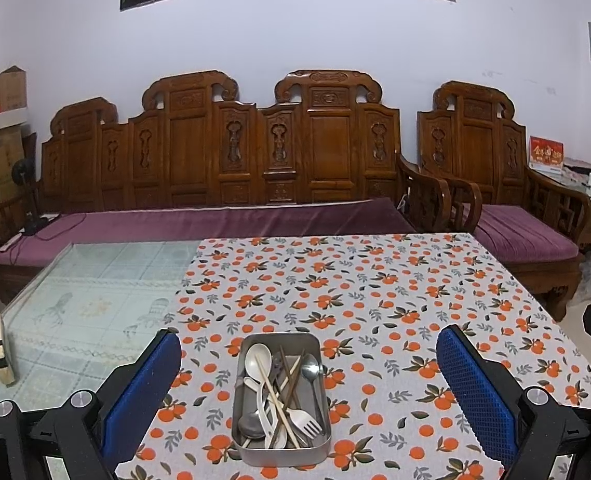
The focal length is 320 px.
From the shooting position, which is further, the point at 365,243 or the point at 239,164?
the point at 239,164

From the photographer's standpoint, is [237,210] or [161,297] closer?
[161,297]

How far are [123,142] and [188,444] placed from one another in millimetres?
1589

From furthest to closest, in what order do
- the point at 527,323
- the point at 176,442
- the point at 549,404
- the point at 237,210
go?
the point at 237,210
the point at 527,323
the point at 176,442
the point at 549,404

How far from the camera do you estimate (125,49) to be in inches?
52.52

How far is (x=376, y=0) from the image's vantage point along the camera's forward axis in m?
1.238

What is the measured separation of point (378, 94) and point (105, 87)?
4.874ft

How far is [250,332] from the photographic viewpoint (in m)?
0.570

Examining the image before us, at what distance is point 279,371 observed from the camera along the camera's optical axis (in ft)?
1.558

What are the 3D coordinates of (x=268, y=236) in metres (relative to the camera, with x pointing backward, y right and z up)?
(-1.192, -0.102, 0.014)

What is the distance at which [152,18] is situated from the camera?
1273 mm

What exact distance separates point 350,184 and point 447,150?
55.2cm

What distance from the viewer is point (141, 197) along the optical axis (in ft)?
5.048

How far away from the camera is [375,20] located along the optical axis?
1285mm

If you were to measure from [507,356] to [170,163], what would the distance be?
1579mm

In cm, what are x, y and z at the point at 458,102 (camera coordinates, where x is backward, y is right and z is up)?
(-139.8, 84.1, 72.2)

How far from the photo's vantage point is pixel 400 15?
1.265 metres

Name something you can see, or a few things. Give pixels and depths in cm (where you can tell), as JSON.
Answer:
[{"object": "carved wooden sofa", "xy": [227, 178], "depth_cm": 151.4}, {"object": "rectangular metal tray", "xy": [282, 455], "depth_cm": 31.6}, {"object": "small block", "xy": [1, 350]}, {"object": "orange-print tablecloth", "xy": [362, 293], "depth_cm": 67.3}]
